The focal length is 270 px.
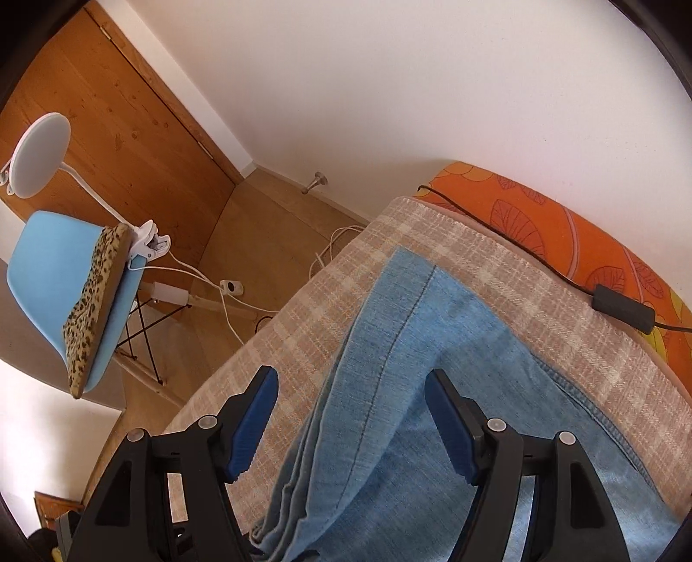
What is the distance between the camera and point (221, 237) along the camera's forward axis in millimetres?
953

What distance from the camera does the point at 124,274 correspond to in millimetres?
377

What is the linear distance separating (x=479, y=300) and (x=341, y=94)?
37.3 centimetres

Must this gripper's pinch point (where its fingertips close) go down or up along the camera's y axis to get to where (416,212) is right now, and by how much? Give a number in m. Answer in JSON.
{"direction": "up", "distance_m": 0.123}

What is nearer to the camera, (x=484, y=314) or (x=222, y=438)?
(x=222, y=438)

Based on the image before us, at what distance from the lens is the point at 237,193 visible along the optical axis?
1.020 metres

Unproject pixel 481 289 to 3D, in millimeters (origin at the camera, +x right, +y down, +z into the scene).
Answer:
(106, -7, 195)

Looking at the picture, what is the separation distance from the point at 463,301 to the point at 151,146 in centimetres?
110.3

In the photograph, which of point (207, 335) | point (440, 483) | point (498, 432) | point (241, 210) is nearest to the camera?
point (498, 432)

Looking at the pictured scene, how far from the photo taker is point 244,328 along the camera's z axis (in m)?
0.706

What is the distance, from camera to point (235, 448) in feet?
0.206

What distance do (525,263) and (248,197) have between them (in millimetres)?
1004

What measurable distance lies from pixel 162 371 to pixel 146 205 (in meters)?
0.635

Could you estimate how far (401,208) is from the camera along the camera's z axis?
27.1cm

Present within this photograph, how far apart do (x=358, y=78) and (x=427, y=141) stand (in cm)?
13.4

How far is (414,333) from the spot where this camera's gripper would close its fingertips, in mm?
70

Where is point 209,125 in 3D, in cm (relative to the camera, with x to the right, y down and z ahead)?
(-57.0, -70.7, 81.8)

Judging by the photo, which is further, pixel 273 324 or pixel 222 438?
pixel 273 324

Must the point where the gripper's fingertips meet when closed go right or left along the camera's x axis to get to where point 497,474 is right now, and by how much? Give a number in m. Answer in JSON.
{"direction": "right", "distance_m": 0.037}

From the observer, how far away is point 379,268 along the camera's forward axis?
0.240 m

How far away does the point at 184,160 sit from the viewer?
81.4cm

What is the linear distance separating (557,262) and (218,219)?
3.854 ft

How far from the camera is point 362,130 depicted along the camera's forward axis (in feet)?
1.250

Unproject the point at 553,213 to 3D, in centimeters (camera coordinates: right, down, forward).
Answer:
(21.2, -8.7, 20.6)

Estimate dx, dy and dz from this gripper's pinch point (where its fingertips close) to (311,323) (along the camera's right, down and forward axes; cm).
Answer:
(-3.5, -1.3, 11.4)

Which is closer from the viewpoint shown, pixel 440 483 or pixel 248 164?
pixel 440 483

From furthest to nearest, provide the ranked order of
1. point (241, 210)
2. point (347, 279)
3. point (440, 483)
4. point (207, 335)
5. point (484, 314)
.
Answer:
point (241, 210) → point (207, 335) → point (347, 279) → point (484, 314) → point (440, 483)
